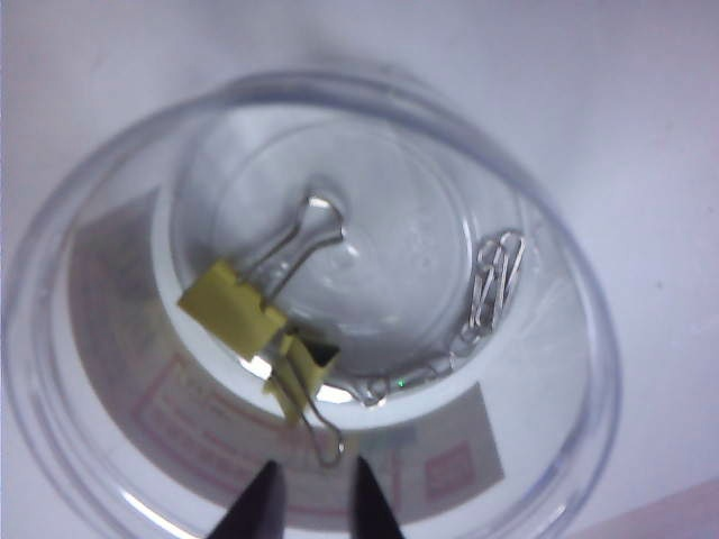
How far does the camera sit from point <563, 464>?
6.5 inches
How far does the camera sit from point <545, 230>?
5.4 inches
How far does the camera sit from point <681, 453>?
6.4 inches
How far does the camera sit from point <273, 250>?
5.6 inches
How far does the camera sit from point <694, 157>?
5.0 inches
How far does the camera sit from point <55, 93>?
5.1 inches
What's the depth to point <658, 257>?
5.4 inches
